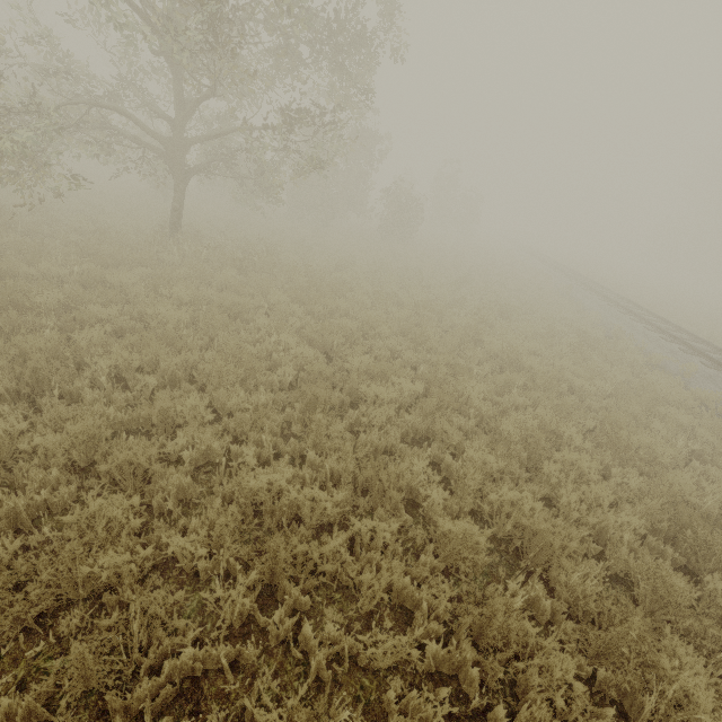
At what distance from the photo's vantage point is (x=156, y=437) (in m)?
4.76

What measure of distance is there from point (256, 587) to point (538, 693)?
259 cm

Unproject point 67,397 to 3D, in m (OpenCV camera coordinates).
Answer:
(-4.19, 0.52, 5.15)

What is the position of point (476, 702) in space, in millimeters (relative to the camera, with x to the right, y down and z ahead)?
(933, 2753, 2912)

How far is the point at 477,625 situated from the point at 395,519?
4.18ft

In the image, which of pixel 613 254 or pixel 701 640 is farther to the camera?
pixel 613 254

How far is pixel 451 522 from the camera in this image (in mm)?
4051

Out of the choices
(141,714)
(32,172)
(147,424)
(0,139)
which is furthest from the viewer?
(32,172)

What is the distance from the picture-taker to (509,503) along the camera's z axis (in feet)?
15.0

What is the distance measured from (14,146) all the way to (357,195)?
64.7ft

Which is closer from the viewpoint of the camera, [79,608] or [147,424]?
[79,608]

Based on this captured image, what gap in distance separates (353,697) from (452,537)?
5.62 feet

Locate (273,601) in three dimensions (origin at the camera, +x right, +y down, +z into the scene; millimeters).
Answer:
(-833, 2293, 3438)

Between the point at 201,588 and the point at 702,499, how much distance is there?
292 inches

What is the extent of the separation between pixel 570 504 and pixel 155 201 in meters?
21.6

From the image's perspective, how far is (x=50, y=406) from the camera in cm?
475

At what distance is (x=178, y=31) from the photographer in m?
8.48

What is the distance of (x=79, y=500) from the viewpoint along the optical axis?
3932 mm

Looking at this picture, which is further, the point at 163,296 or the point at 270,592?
the point at 163,296

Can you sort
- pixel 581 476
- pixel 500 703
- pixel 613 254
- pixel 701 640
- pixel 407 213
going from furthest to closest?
pixel 613 254 > pixel 407 213 > pixel 581 476 > pixel 701 640 > pixel 500 703

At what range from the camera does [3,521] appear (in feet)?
10.5

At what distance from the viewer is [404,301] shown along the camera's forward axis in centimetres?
1211

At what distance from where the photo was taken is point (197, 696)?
108 inches
